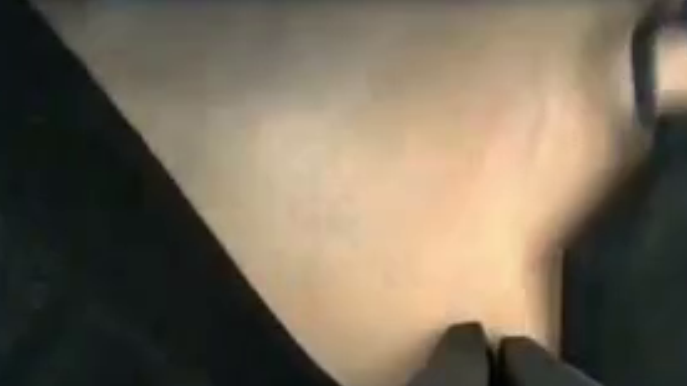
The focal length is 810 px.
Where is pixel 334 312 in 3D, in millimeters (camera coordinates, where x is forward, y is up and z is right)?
(110, -16, -1)

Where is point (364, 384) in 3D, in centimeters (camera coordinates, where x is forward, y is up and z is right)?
(10.9, -2.6, 0.3)

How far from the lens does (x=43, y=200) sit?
0.102 meters

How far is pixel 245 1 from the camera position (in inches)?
4.52

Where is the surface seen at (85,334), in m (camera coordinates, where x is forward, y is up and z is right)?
(0.100, -0.017, -0.031)

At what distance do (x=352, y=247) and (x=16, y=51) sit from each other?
0.162 ft

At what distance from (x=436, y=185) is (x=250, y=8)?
0.117ft

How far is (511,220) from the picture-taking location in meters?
0.113

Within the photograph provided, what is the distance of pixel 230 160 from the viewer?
11.3 centimetres

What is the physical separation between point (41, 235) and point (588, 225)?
2.86 inches

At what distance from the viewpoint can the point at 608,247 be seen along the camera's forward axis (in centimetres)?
11.0

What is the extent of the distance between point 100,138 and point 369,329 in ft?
0.142

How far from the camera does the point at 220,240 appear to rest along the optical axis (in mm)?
113

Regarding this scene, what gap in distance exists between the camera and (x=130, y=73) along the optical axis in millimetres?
112

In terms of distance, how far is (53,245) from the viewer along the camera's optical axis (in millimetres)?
101

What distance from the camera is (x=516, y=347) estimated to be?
9.6 centimetres

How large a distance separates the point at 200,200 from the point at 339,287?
0.074ft

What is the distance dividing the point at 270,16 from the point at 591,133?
0.162 ft
